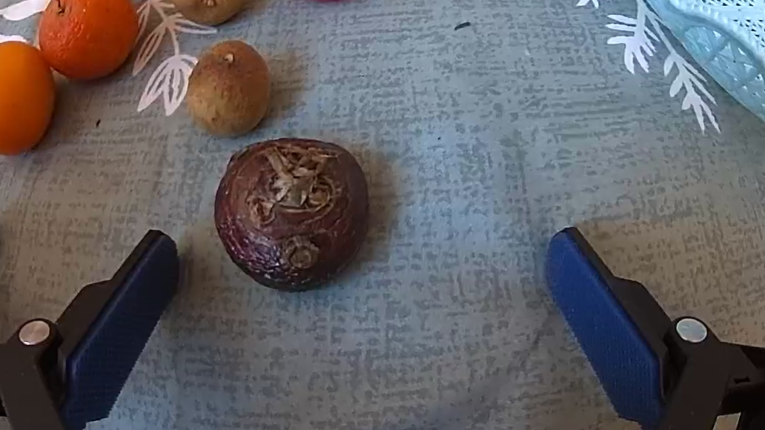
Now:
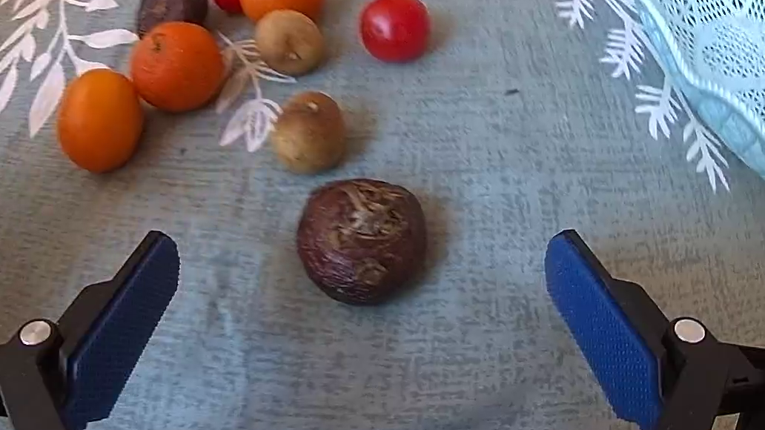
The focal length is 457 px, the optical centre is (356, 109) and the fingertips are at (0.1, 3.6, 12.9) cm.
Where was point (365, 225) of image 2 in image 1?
[289, 196]
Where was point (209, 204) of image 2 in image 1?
[127, 181]
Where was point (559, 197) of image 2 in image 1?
[524, 148]
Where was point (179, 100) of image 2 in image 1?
[89, 66]
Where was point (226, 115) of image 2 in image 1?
[143, 77]
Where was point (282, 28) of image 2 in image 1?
out of view
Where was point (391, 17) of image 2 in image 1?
out of view
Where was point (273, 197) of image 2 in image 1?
[194, 166]
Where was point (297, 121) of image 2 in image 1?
[211, 76]
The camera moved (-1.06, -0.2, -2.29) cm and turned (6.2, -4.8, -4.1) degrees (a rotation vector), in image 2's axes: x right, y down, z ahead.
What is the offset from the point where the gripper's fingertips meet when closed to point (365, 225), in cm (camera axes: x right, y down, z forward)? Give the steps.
Match in image 1: (289, 196)
Lens distortion: small
With the camera's turn undone = (289, 196) rotated by (-6.2, 4.8, 4.1) degrees = (319, 244)
Parallax in x = 319 − 365 = -46 px
Pixels from centre = 319 − 356 = -37 px
Depth = (focal length × move right − pixels from centre × move ahead) / parallax = (457 × (-1.06) − (-37) × (-2.29)) / (-46) = (-484.42 − 84.73) / (-46) = -569.15 / (-46) = 12.4 cm
Right of the camera = (x − centre x) × depth / focal length = (365 − 356) × 12.4 / 457 = 0.2 cm
Down from the camera = (y − centre y) × depth / focal length = (225 − 109) × 12.4 / 457 = 3.1 cm
From the fingertips = (right, down, depth) − fingertips = (0.2, 3.1, 12.4) − (0.1, 3.6, 12.9) = (0.1, -0.5, -0.5) cm
Between the fingers? yes
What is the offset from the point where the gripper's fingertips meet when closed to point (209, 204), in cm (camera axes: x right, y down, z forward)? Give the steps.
Match in image 1: (127, 181)
Lens distortion: too large to triangulate
Depth ≈ 15.3 cm
Right of the camera ≈ -5.2 cm
Down from the camera ≈ 3.3 cm
From the fingertips = (right, down, depth) − fingertips = (-5.2, 3.3, 15.3) − (0.1, 3.6, 12.9) = (-5.3, -0.3, 2.4) cm
Between the fingers? no
